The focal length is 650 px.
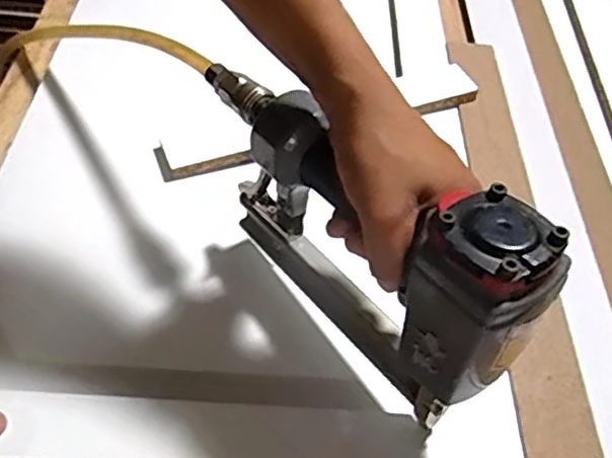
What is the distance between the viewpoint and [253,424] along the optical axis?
416 mm

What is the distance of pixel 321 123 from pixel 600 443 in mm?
272

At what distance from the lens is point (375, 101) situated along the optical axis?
0.326 metres

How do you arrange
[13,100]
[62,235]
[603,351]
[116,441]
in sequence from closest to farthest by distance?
[116,441] < [603,351] < [62,235] < [13,100]

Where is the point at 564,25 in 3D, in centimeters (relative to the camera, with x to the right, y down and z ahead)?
(30.2, -23.7, 76.4)

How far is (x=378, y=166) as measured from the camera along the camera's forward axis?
0.320 meters

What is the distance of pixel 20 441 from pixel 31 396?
0.028 m

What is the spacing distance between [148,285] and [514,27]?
0.503 m

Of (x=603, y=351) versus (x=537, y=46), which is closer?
(x=603, y=351)

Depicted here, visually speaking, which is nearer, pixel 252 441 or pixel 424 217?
pixel 424 217

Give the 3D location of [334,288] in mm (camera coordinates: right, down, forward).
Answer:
(19, 39, 434)

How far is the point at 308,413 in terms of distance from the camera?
421mm

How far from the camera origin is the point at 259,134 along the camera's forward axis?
400 mm

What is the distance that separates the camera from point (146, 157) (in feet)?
2.806

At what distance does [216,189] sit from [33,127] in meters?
0.290

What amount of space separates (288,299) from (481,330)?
0.728ft

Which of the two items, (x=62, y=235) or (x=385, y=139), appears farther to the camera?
(x=62, y=235)

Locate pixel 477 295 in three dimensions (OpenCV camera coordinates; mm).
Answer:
(76, 29, 288)

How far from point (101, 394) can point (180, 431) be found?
2.22 inches

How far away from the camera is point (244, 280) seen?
1.635 feet

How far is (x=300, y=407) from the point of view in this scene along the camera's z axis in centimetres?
42.3

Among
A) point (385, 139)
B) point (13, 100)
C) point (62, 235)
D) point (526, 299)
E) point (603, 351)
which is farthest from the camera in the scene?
point (13, 100)

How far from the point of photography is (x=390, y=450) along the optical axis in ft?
1.352
